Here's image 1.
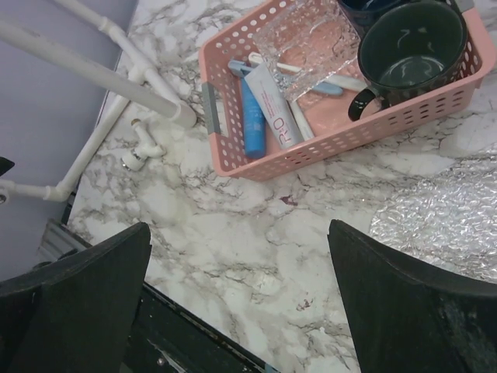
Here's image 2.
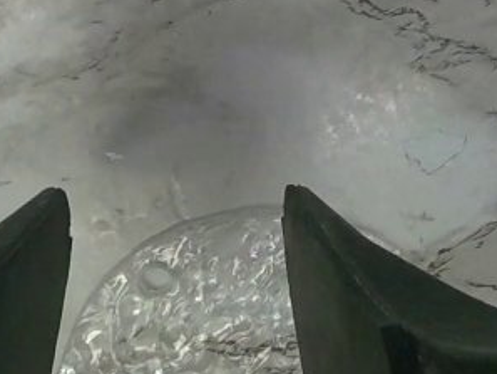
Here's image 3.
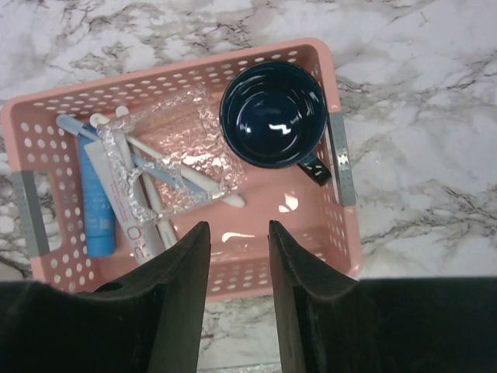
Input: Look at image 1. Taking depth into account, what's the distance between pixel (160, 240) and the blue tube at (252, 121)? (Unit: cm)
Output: 26.3
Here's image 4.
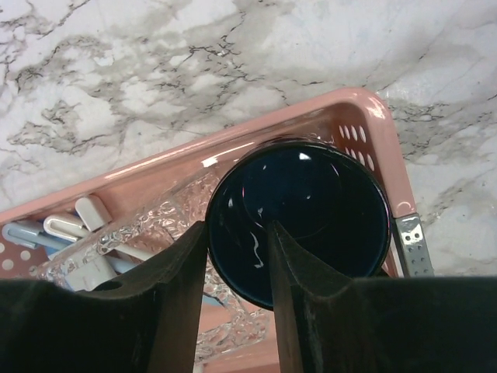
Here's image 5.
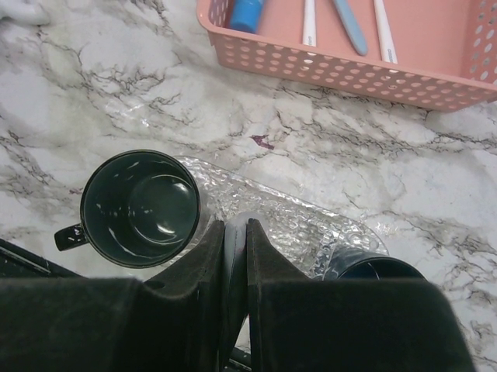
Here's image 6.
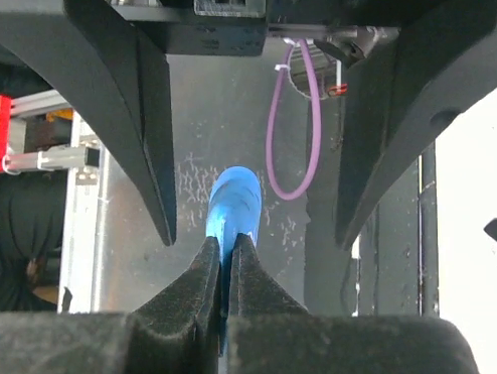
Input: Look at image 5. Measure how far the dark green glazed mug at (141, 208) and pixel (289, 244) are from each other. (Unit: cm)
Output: 15.8
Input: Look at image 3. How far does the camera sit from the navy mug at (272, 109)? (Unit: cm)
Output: 28.1
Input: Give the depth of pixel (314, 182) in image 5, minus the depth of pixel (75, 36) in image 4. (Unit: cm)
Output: 10.3
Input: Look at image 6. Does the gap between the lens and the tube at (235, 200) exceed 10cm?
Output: yes
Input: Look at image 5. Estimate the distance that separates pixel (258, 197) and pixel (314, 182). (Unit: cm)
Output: 6.3
